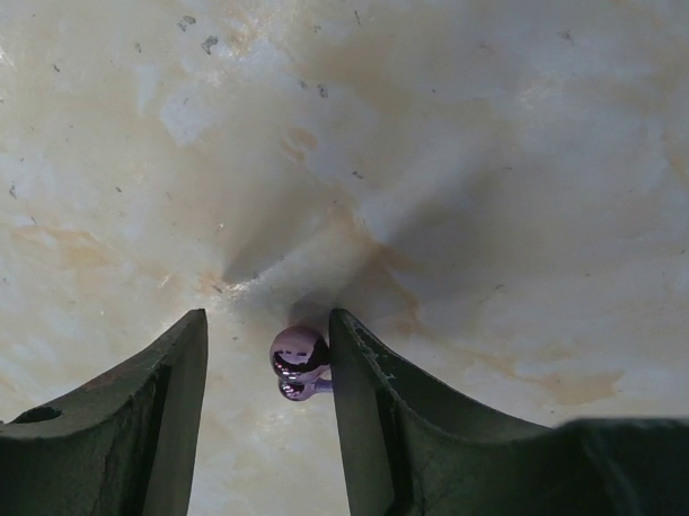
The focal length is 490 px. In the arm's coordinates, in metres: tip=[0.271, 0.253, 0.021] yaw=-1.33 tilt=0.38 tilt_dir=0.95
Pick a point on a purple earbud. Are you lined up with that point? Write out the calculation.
Purple earbud: at (300, 347)
Where the gripper would land: (274, 303)
Offset right in the image ≈ 0.010 m
Offset up in the image ≈ -0.009 m
Image right, in the arm's axes = (cos(yaw), sin(yaw)) = (cos(-1.33), sin(-1.33)) = (0.238, -0.971)
Image up, in the arm's axes = (-sin(yaw), cos(yaw)) = (0.971, 0.238)
Move = offset right × image right + offset up × image up = 0.010 × (0.238, -0.971) + (-0.009) × (0.971, 0.238) = (-0.006, -0.012) m
Target = tip + move = (0.271, 0.253) + (-0.006, -0.012) = (0.265, 0.241) m
Length of the move = √((-0.006)² + (-0.012)²) = 0.013 m
Lined up (within 0.02 m)? 0.013 < 0.02, so yes
